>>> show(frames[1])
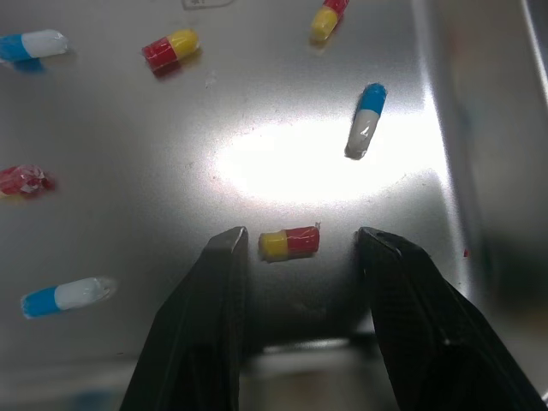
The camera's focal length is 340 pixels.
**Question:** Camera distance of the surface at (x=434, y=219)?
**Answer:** about 103 mm

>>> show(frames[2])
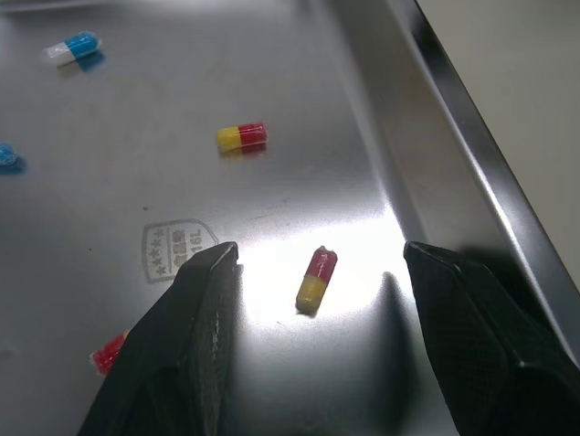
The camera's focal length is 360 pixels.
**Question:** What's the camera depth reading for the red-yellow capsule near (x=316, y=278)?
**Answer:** about 108 mm

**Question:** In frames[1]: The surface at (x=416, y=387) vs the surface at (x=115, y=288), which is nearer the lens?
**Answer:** the surface at (x=416, y=387)

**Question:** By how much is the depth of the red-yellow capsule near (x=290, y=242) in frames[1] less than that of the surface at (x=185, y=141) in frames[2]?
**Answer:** 37 mm

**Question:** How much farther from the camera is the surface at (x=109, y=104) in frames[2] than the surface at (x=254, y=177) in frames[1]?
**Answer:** 36 mm

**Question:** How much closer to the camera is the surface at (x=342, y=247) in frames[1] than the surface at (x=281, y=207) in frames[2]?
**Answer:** 23 mm

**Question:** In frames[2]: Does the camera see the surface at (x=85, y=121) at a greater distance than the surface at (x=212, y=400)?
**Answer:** yes

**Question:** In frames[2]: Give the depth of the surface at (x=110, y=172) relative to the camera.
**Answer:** about 129 mm

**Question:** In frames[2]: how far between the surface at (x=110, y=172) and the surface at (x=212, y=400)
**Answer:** about 91 mm

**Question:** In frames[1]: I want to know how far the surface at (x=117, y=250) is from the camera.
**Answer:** about 104 mm

